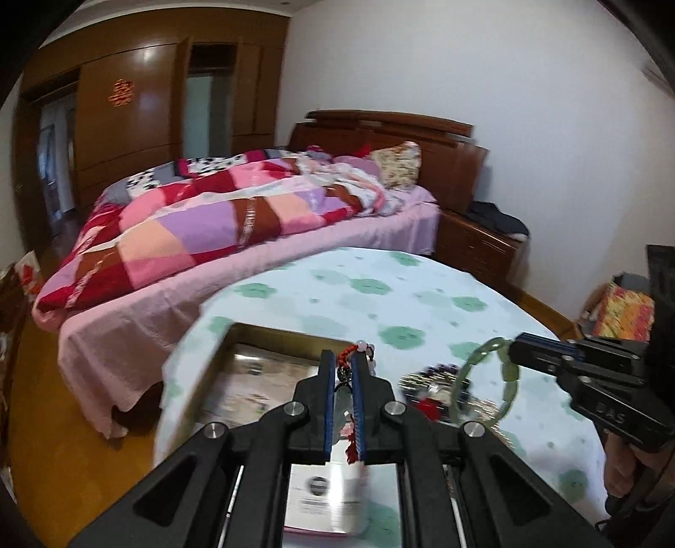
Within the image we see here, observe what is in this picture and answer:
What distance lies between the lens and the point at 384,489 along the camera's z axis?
0.592 ft

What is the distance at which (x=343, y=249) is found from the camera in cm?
53.8

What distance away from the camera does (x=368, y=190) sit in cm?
123.7

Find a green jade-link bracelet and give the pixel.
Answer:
(485, 371)

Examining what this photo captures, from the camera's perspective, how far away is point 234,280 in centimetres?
75.8

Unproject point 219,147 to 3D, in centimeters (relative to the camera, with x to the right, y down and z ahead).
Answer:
(-159.6, -188.9, 278.6)

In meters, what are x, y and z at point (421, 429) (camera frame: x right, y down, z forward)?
(0.024, 0.042, 0.067)

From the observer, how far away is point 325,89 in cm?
216.5

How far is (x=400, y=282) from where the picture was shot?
463 millimetres

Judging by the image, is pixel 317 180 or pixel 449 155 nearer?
pixel 317 180

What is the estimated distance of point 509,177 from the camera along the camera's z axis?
1335 millimetres

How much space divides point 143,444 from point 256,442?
99.9 cm

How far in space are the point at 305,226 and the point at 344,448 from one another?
2.862 ft

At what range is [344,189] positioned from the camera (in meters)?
1.224

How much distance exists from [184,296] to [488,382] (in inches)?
29.32

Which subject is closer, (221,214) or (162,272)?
(162,272)

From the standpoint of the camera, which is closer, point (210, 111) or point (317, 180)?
point (317, 180)

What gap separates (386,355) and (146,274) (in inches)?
26.67
